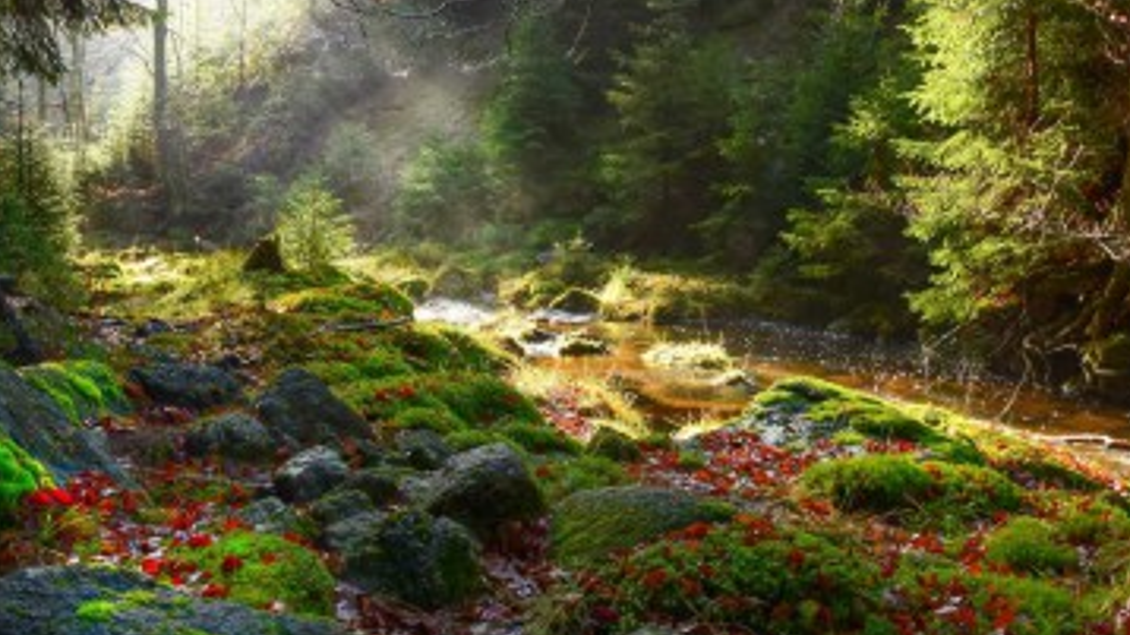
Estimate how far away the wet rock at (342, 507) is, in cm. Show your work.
Endpoints: (309, 514), (370, 495)
Actual span ~ 34.6 cm
Apparent span = sqrt((370 - 309)**2 + (514 - 495)**2) = 64 px
Focal length ~ 970 px
Depth = focal length * actual span / apparent span = 970 * 34.6 / 64 = 524.4 cm
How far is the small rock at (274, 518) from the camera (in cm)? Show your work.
Endpoints: (242, 512), (312, 524)
Actual span ~ 37.5 cm
Apparent span = sqrt((312 - 242)**2 + (524 - 512)**2) = 71 px
Depth = focal length * actual span / apparent span = 970 * 37.5 / 71 = 512.3 cm
